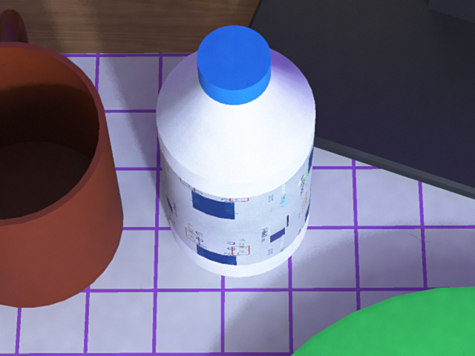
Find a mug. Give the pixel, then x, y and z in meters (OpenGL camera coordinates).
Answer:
(46, 170), at (-0.094, 0.004, -0.804)

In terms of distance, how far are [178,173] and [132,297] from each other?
0.327 ft

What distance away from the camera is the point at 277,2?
2.744ft

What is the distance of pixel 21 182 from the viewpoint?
2.629ft

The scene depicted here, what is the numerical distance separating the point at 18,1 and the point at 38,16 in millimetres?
14

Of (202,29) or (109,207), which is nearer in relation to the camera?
(109,207)

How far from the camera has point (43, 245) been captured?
0.716m

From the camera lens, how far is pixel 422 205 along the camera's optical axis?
798 millimetres

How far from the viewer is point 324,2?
83.6cm

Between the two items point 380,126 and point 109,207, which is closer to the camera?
point 109,207

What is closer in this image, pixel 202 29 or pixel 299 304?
pixel 299 304

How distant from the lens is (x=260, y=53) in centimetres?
66.0

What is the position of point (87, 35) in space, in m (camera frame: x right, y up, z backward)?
(-0.077, 0.073, -0.841)

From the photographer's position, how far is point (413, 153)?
0.799 m

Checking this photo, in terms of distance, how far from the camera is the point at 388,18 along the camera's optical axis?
32.74 inches

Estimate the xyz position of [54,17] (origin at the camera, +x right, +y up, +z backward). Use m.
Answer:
(-0.095, 0.083, -0.846)

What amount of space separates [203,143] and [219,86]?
3.6cm

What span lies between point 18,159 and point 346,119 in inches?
6.42
